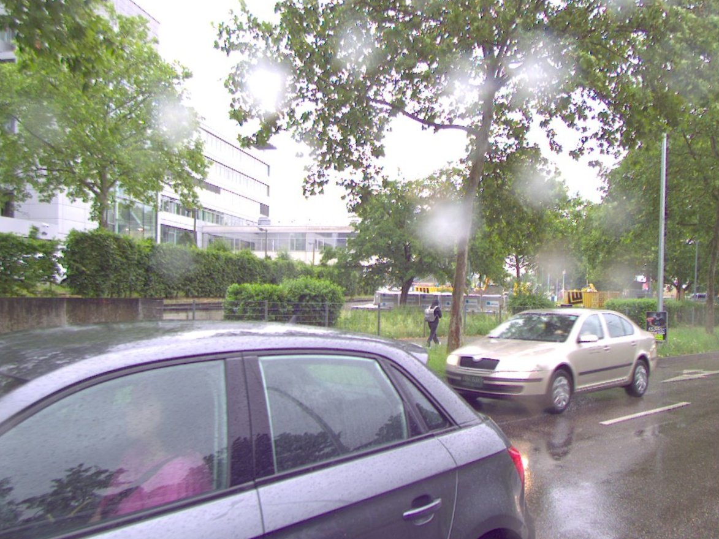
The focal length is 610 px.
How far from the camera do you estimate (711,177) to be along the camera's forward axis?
79.7 ft

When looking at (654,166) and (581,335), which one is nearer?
(581,335)

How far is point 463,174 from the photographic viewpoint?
17.1 metres

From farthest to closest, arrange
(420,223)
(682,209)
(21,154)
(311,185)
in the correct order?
(420,223), (21,154), (682,209), (311,185)

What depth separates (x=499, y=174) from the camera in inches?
614

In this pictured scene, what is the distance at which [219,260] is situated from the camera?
24860 millimetres

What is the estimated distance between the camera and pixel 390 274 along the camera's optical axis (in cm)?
3324

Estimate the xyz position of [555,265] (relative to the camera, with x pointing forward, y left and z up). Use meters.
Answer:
(50.57, -16.11, 0.31)

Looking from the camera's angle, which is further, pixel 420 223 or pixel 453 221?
pixel 420 223

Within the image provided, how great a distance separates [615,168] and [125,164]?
20308 millimetres

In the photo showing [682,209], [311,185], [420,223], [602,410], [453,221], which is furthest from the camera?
[420,223]

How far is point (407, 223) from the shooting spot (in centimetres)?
3682

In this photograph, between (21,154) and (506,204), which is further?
(21,154)

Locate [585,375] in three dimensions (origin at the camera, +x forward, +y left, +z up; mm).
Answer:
(8962, -3318, -1497)

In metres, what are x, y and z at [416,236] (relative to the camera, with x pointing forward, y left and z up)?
(34.36, -3.19, 1.75)

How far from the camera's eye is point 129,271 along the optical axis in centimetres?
1874

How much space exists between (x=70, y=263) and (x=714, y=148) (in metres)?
22.1

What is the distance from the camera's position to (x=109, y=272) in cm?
1781

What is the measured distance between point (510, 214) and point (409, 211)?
1783 cm

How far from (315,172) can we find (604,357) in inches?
292

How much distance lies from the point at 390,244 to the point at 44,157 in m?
18.1

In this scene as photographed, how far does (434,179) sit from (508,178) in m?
18.3

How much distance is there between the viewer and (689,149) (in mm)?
25971
